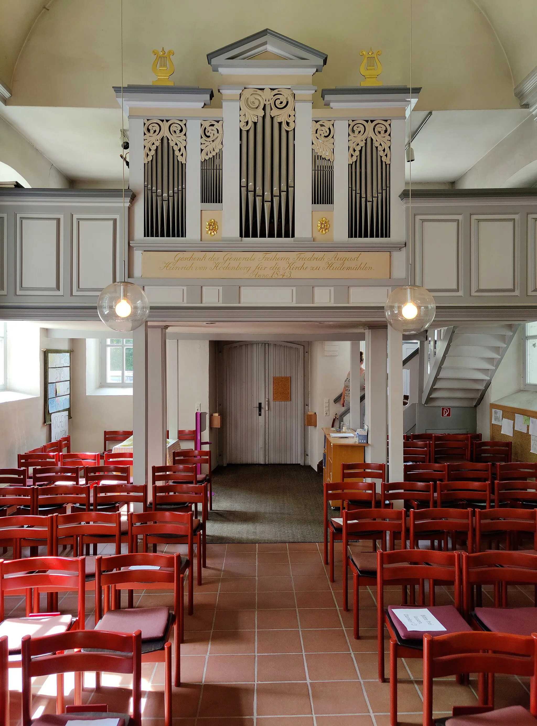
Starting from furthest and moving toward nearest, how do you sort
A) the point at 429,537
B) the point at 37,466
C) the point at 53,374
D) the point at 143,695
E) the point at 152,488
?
the point at 53,374, the point at 37,466, the point at 152,488, the point at 429,537, the point at 143,695

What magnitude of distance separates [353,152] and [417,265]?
5.02 ft

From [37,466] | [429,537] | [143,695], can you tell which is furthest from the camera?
[37,466]

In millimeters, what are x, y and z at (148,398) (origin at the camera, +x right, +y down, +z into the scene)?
(-1671, 498, 7383)

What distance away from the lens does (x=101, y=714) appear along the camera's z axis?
7.85 feet

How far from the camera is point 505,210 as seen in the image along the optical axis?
6.25 m

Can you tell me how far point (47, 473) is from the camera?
667 centimetres

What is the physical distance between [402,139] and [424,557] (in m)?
4.83

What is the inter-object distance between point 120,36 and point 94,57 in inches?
17.9

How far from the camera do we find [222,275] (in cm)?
621

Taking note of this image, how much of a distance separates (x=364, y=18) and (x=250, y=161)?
281 cm

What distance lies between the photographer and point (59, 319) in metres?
6.34

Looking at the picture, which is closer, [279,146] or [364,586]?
[364,586]

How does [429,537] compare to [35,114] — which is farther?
[35,114]

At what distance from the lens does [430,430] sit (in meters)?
10.5

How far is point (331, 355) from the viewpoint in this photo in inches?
423

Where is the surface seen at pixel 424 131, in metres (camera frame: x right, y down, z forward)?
(2.35, -3.49, 7.98)

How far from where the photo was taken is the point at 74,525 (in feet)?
14.1

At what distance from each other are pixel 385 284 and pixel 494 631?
406 cm

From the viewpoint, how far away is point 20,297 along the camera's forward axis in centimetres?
627

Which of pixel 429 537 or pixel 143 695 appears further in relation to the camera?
pixel 429 537

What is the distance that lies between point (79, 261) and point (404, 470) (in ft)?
15.8

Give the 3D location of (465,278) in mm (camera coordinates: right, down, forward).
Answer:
(2337, -1000, 6266)
